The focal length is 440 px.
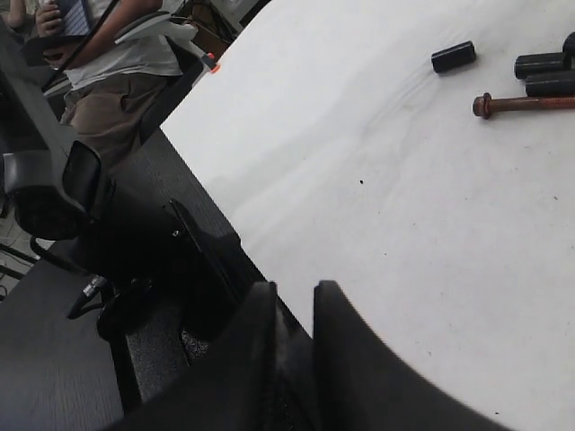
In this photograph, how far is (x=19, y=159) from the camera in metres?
0.370

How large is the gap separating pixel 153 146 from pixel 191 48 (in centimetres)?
90.0

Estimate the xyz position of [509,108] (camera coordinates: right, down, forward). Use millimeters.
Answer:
(155, -64, 327)

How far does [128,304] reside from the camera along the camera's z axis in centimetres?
46.4

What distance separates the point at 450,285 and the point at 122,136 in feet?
4.229

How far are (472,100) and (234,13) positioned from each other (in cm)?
151.7

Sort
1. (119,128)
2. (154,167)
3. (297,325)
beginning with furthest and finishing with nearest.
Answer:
1. (119,128)
2. (154,167)
3. (297,325)

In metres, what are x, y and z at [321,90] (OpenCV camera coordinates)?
(0.024, -0.116, 0.490)

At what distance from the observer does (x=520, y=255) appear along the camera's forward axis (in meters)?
0.271

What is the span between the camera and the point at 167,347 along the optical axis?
40.8 centimetres

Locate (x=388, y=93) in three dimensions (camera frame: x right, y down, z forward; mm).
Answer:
(85, -96, 421)

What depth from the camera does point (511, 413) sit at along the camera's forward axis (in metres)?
0.233

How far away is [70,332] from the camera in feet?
1.738

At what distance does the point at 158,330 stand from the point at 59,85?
1270mm

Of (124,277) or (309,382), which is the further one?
(124,277)

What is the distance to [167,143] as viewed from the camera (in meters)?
0.658

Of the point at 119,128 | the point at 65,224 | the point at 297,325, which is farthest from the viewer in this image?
the point at 119,128

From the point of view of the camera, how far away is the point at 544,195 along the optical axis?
28.2 cm

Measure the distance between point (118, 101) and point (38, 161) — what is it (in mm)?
1084

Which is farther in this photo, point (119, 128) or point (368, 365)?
point (119, 128)

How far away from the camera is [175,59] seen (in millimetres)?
1425

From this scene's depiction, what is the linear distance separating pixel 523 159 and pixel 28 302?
673 mm

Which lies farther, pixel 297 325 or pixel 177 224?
pixel 177 224
